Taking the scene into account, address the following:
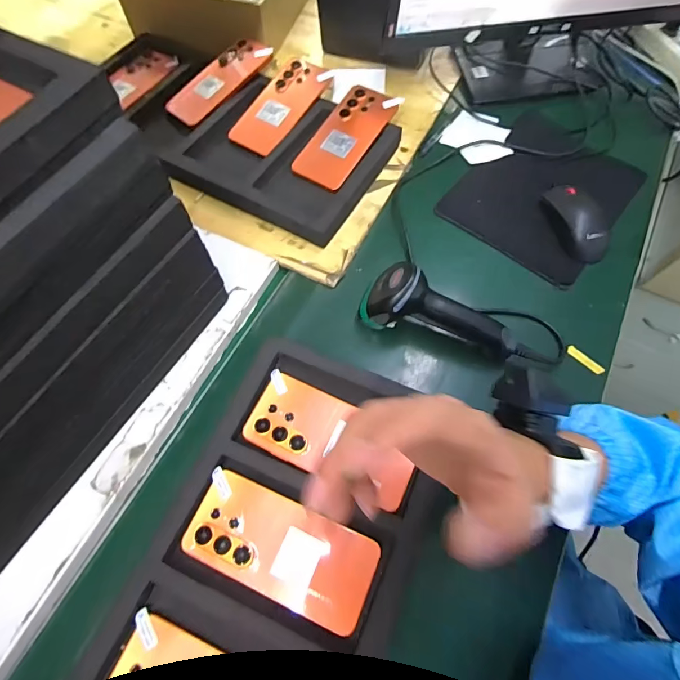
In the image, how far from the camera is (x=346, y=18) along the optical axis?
59.3 centimetres

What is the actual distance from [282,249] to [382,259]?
0.419ft

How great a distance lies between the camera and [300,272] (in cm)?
49.9

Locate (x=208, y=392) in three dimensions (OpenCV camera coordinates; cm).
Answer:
(-14.7, 5.8, 44.8)

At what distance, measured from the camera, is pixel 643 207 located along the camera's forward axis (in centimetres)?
54.6

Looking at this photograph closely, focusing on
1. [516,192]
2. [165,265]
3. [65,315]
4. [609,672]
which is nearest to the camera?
[609,672]

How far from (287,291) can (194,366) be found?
5.52 inches

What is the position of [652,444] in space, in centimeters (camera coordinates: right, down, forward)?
(24.0, 8.1, 30.7)

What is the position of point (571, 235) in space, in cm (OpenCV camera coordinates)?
(29.4, -13.4, 50.9)

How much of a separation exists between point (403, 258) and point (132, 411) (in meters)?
0.361

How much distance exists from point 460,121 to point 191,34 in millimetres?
482

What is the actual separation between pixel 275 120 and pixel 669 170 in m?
0.726

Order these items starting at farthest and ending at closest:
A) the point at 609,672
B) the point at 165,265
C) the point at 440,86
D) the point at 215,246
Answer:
the point at 440,86 > the point at 215,246 > the point at 165,265 > the point at 609,672

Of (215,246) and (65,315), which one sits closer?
(65,315)

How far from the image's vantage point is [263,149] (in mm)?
554

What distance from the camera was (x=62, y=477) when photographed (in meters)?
0.367

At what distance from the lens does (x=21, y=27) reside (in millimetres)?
710

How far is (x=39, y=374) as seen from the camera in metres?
0.292

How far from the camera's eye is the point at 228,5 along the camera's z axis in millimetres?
655

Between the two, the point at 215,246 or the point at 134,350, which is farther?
the point at 215,246

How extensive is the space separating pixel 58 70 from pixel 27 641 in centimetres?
45.3

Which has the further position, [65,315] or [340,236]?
[340,236]

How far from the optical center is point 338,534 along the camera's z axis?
36.7 cm
